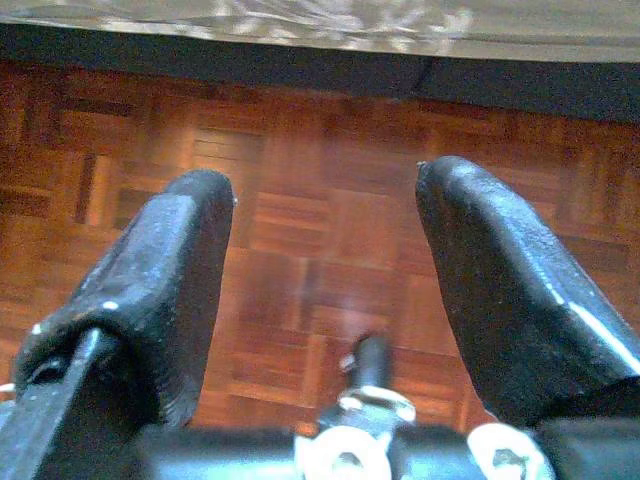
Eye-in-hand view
Input: How far back is pixel (x=286, y=271) relative to pixel (x=132, y=226), as seen by the camera?
1. 0.651 m
2. 0.332 m
Output: 1
Input: how far away is pixel (x=321, y=290) from the camera in this shot
1. 0.712 m
2. 0.349 m
3. 1.454 m
4. 0.171 m
Output: 1
Input: Out of pixel (x=318, y=38) and pixel (x=89, y=168), which is closer in?
1. pixel (x=318, y=38)
2. pixel (x=89, y=168)
Output: 1
